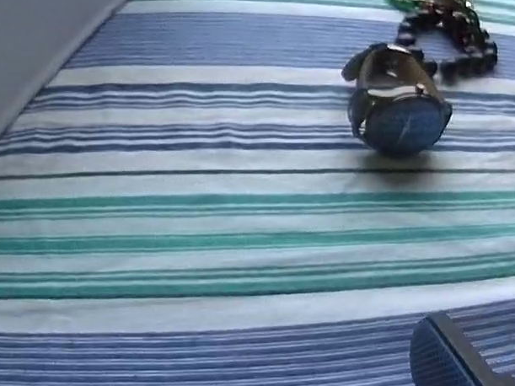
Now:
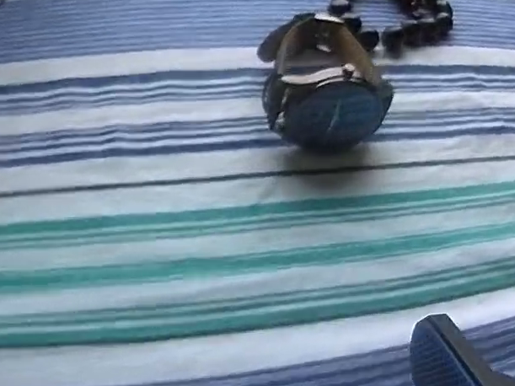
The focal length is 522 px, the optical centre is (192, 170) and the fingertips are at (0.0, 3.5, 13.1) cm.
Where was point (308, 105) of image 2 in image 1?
[385, 116]
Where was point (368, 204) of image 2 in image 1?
[430, 199]
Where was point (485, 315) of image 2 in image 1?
out of view
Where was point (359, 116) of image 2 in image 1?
[425, 129]
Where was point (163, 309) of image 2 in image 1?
[268, 270]
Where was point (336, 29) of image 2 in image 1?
[404, 57]
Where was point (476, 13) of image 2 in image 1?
out of view
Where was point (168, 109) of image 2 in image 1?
[269, 114]
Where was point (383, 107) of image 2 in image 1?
[443, 123]
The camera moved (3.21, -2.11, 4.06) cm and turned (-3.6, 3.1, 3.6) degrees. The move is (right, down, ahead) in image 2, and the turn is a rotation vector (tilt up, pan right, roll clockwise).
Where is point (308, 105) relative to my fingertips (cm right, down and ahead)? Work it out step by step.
In image 1: (385, 116)
Lens distortion: too large to triangulate
Depth ≈ 19.1 cm
Right of the camera = (x - centre x) × depth / focal length = (308 - 192) × 19.1 / 522 = 4.2 cm
Down from the camera = (y - centre y) × depth / focal length = (105 - 170) × 19.1 / 522 = -2.4 cm
Offset = (right, down, depth) - fingertips = (4.2, -2.4, 19.1) - (0.0, 3.5, 13.1) = (4.2, -5.9, 6.0) cm
If I closed now, would that point be between the fingertips? no
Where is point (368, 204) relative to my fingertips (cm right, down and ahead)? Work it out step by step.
In image 1: (430, 199)
Lens distortion: significant, but it mostly cancels in the depth
With the camera's turn undone = (430, 199) rotated by (3.6, -3.1, -3.6) degrees = (397, 152)
Disparity in y = 152 - 204 = -52 px
Pixels from centre = 152 - 170 = -18 px
Depth = (focal length × move down - pixels from centre × move ahead) / disparity = (522 × (-2.11) - (-18) × 4.06) / (-52) = (-1101.42 - (-73.08)) / (-52) = -1028.34 / (-52) = 19.8 cm
Right of the camera ≈ 7.0 cm
Down from the camera ≈ 1.4 cm
Offset = (right, down, depth) - fingertips = (7.0, 1.4, 19.8) - (0.0, 3.5, 13.1) = (7.0, -2.1, 6.7) cm
If I closed now, would that point be between the fingertips? no
